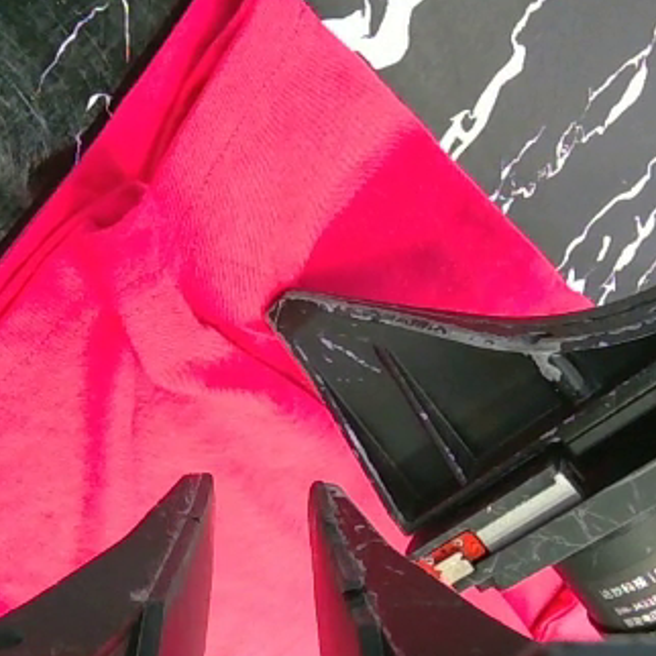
[request] How far is the red cloth at pixel column 113, row 365 laterally from where the fingertips are?
[reply] Left 1.7 inches.
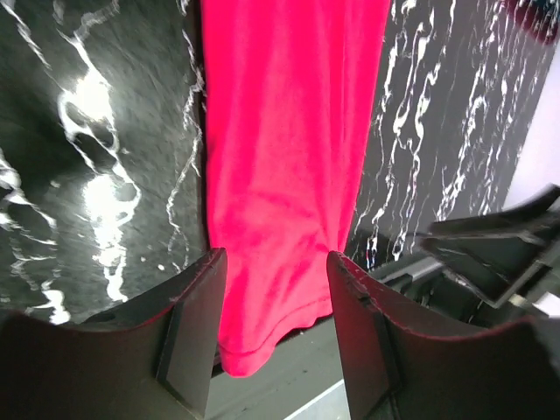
[request] How far is the red cloth at pixel column 292, row 65 laterally from where the fingertips are?
[reply] Right 0.3 inches.
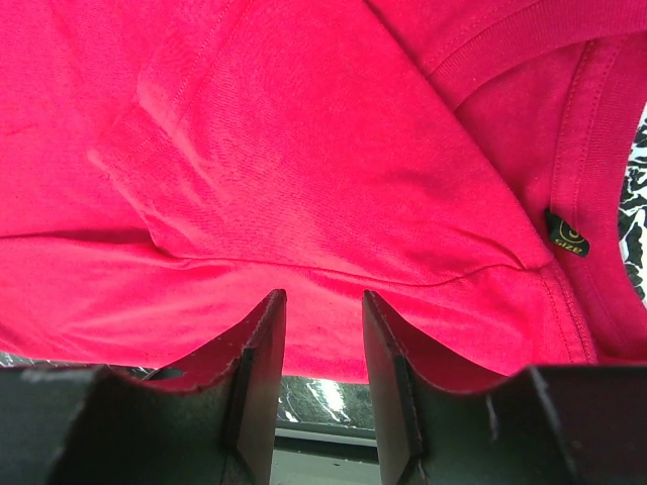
[request] How far is the red cloth at pixel column 207, row 156 laterally from where the fingertips are?
[reply] Left 2.3 inches.
